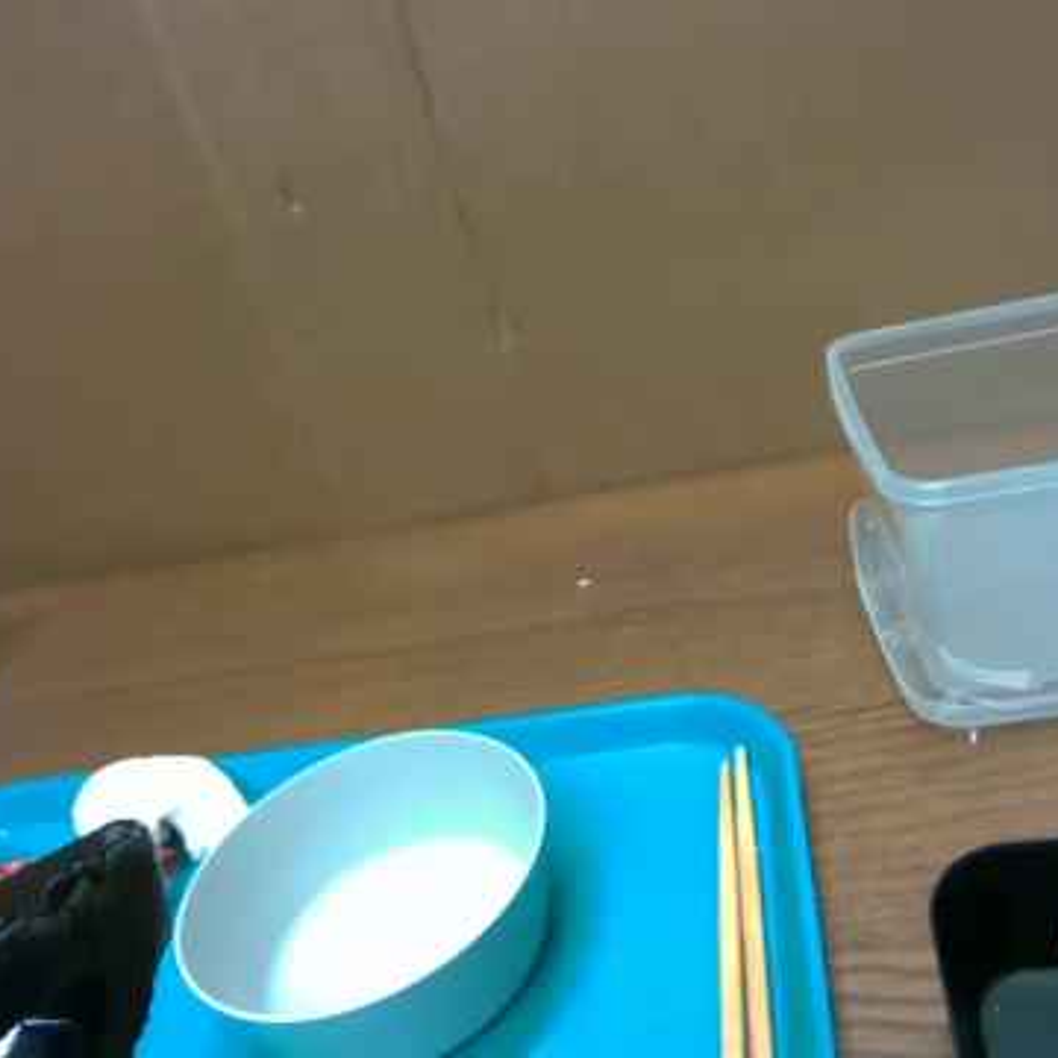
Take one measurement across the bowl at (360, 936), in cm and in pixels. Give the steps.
Actual size ≈ 11.7 cm
Edges: (186, 894), (545, 894)
Apparent size = 545 - 186 = 359 px
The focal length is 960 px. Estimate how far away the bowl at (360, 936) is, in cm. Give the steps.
Distance from the camera = focal length × actual size / apparent size = 960 × 11.7 / 359 = 31.3 cm
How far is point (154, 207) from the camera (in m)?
0.588
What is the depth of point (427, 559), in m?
0.621
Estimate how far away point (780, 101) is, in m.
0.529
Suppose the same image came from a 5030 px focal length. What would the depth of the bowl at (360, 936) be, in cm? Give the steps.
Distance from the camera = focal length × actual size / apparent size = 5030 × 11.7 / 359 = 163.9 cm
